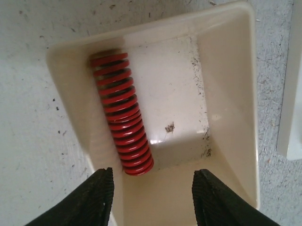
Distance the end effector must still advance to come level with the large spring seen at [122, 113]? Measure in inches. Around 2.4 in to go.
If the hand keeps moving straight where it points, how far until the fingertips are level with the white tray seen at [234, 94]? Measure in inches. That'd be 1.9 in.
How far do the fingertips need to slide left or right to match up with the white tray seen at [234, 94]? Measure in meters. Probably 0.054 m right.
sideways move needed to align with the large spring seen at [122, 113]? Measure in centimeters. 2.7 cm left to line up with the large spring seen at [122, 113].
